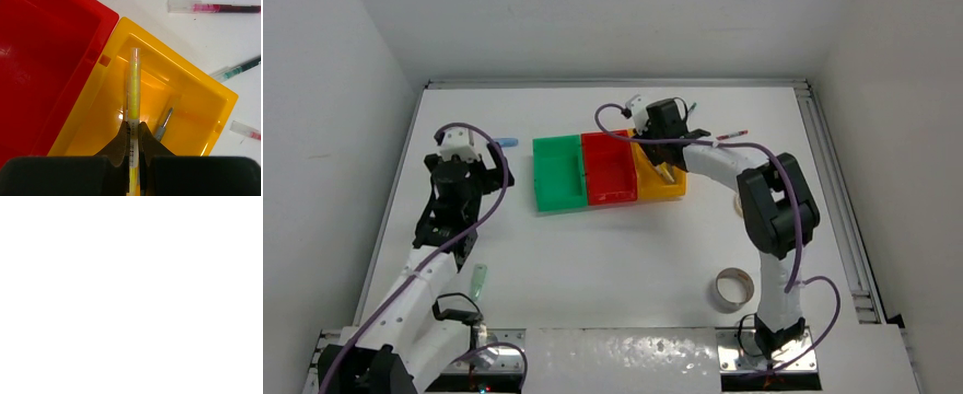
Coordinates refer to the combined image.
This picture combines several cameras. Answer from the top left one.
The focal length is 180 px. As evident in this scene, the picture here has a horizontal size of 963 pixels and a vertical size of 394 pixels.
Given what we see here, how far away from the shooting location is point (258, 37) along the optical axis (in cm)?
23.7

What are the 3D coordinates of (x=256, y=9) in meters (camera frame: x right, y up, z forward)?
(0.169, 0.119, 0.228)

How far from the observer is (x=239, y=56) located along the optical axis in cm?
23.4

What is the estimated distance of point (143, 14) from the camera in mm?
204

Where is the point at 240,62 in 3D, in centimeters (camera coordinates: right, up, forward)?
(15.2, 4.8, 23.5)

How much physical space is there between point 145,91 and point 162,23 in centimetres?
8.4

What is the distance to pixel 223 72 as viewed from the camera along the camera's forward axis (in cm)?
23.0

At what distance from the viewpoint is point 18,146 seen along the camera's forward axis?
7.42 inches

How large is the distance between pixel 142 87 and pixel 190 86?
0.192 feet

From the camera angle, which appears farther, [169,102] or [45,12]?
[169,102]

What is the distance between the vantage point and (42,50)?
7.30 inches

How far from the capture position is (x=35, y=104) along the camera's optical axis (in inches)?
7.42

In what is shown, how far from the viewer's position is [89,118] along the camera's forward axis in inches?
7.85

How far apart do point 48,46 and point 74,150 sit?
116 millimetres

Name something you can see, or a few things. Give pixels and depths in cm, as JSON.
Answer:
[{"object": "pale yellow pen", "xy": [134, 84], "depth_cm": 12.5}, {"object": "red bin", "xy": [41, 57], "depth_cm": 18.6}, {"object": "dark green pen", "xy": [246, 66], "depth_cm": 23.2}, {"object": "yellow-orange bin", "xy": [184, 75], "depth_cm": 14.9}, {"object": "grey pen", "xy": [160, 132], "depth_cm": 21.1}]

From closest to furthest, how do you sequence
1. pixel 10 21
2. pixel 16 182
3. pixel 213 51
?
pixel 16 182 → pixel 10 21 → pixel 213 51

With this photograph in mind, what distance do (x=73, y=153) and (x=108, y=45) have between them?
13.4 cm

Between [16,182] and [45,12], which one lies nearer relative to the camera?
[16,182]
